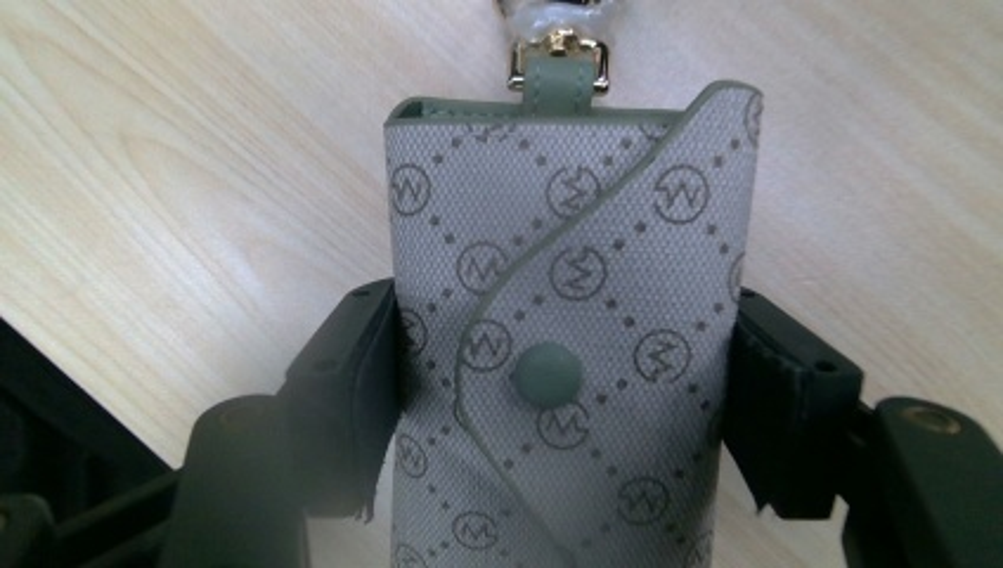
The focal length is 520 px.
Quick check: width of the green snap button at (x=547, y=377), in mm? No need to be exact. about 10 millimetres
Depth of the green snap button at (x=547, y=377) from the viewer, in mm? No need to be exact. about 77 millimetres
How far from the green snap button at (x=547, y=377) is the grey patterned key pouch at (x=568, y=237), in mm? No need to be exact. about 21 millimetres
